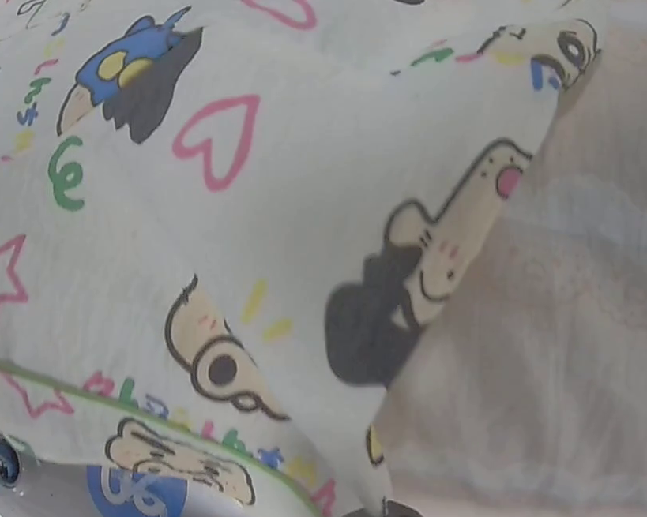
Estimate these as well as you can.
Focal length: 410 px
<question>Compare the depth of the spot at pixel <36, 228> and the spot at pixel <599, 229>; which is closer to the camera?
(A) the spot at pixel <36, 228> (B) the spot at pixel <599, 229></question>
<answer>B</answer>
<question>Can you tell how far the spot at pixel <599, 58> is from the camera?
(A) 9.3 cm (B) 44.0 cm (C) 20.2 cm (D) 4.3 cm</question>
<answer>A</answer>
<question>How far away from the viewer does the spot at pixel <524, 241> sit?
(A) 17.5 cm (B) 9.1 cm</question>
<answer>B</answer>
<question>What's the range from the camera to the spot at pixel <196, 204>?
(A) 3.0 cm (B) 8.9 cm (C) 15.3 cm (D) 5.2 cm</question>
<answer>B</answer>
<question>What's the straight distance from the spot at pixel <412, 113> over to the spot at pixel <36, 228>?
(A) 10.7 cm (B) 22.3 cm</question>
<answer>A</answer>
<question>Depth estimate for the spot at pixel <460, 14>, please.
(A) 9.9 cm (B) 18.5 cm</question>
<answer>A</answer>
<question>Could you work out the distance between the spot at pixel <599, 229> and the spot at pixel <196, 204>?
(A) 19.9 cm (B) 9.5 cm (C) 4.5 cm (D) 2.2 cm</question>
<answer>B</answer>
